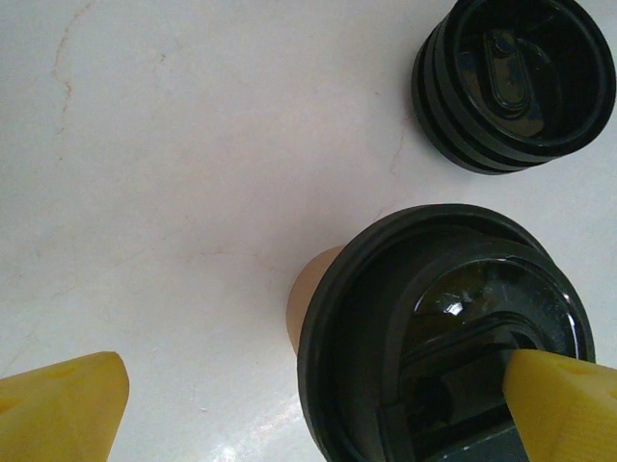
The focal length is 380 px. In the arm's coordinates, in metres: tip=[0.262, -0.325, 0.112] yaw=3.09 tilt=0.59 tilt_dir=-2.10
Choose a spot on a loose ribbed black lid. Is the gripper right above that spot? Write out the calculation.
Loose ribbed black lid: at (516, 81)
Going straight down, the gripper lands at: (314, 370)
Gap right in the picture ≈ 0.126 m
Gap up in the picture ≈ 0.116 m
Picture right, in the arm's axes = (cos(yaw), sin(yaw)) = (cos(3.09), sin(3.09)) = (-0.999, 0.052)
Picture up, in the arm's axes = (-sin(yaw), cos(yaw)) = (-0.052, -0.999)
Move = gap right × picture right + gap up × picture up = 0.126 × (-0.999, 0.052) + 0.116 × (-0.052, -0.999) = (-0.132, -0.109) m
Target = tip + move = (0.262, -0.325) + (-0.132, -0.109) = (0.130, -0.434) m
Length of the move = √((-0.132)² + (-0.109)²) = 0.171 m
Lined up (within 0.02 m)? 0.171 ≥ 0.02, so no
